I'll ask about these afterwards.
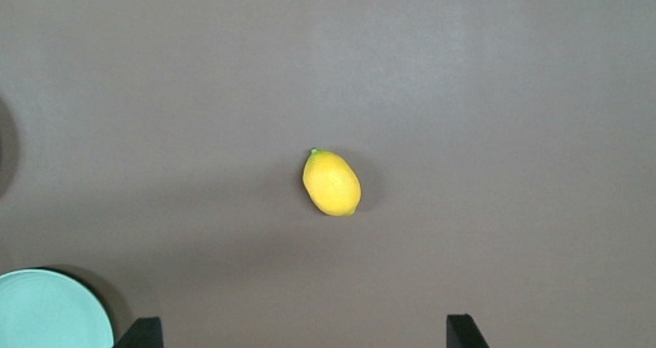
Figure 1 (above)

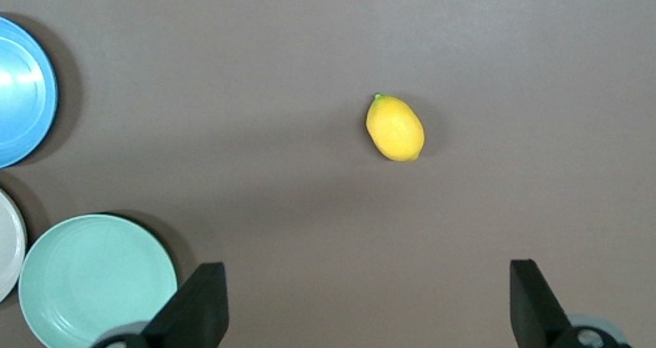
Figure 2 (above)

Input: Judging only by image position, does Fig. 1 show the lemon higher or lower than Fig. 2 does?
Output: Lower
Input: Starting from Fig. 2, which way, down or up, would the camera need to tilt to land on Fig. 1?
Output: Up
